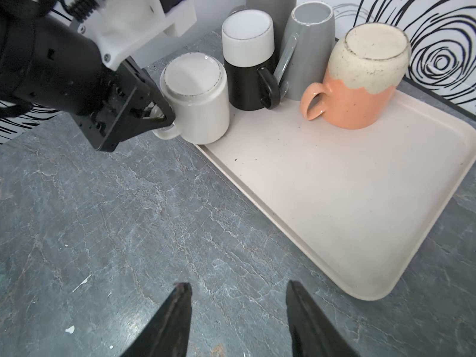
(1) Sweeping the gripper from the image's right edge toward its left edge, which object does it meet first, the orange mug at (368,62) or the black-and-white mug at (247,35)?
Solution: the orange mug
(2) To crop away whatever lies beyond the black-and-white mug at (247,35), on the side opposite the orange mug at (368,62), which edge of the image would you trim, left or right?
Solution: left
